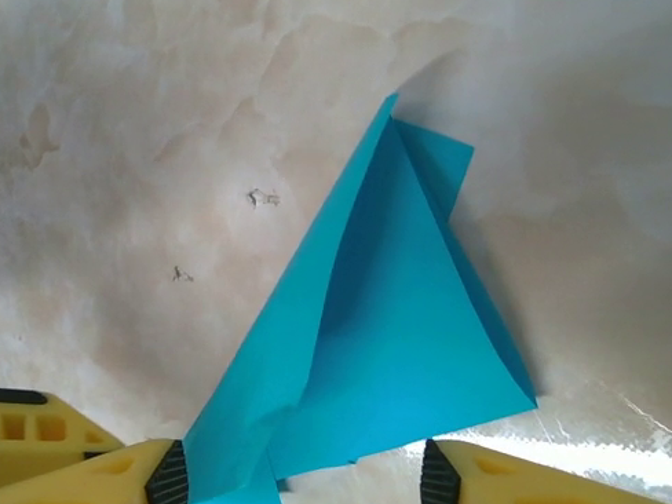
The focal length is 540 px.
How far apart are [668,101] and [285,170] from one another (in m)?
0.10

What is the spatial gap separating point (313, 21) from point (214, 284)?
94 millimetres

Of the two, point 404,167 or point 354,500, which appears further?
point 354,500

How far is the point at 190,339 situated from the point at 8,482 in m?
0.08

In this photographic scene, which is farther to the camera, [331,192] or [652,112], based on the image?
[331,192]

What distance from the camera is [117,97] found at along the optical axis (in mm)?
214

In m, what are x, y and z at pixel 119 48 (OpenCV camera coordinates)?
(-0.085, -0.080, 0.209)

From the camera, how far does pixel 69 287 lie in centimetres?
26.4

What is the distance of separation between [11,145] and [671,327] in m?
0.31

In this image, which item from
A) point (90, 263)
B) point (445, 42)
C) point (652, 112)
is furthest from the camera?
point (90, 263)

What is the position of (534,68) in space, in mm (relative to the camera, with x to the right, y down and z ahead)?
(41, -38, 116)

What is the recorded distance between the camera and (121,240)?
8.93 inches

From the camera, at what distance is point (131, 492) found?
0.229 feet

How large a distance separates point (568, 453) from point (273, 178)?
0.352 ft

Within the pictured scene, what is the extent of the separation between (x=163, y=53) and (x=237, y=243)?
0.247 feet

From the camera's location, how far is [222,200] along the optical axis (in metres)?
0.18

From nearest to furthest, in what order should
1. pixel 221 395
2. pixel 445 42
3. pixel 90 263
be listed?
1. pixel 445 42
2. pixel 221 395
3. pixel 90 263

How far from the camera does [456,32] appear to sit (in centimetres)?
12.5

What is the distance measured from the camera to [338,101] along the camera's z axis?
0.15 meters

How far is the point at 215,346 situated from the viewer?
196mm

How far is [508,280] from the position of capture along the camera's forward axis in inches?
4.92

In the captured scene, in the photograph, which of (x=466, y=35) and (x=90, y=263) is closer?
(x=466, y=35)

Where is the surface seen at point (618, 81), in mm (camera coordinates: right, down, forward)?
(54, -32, 107)
